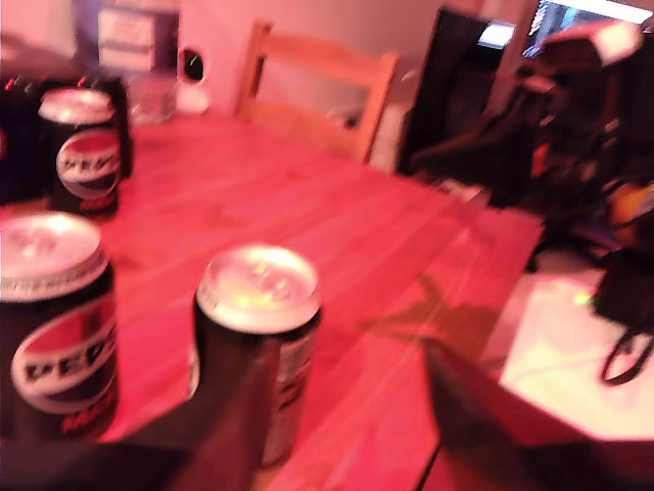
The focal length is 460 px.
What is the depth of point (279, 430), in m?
0.248
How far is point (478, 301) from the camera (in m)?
0.477
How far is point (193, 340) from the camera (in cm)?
22.1
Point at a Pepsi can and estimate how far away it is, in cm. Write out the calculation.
Position in the image: (83, 158)
Endpoints: (74, 88), (90, 215)
Apparent size = sqrt((90 - 74)^2 + (215 - 88)^2) = 128 px
Real size: about 11.9 cm
Distance from the camera = focal length * real size / apparent size = 460 * 11.9 / 128 = 42.8 cm
